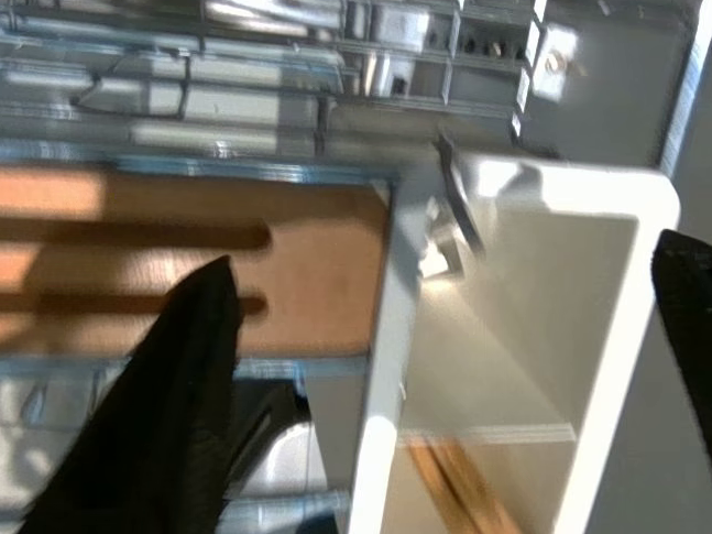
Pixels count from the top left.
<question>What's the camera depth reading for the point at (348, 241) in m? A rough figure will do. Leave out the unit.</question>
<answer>0.18</answer>
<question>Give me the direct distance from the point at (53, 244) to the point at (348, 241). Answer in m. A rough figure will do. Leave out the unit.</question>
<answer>0.07</answer>
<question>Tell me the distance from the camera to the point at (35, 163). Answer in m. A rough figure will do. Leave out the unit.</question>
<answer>0.16</answer>
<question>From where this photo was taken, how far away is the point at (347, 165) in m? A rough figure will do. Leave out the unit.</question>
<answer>0.18</answer>
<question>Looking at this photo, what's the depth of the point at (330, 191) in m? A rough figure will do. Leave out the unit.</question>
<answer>0.18</answer>
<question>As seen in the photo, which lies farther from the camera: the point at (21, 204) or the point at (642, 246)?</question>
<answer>point at (642, 246)</answer>
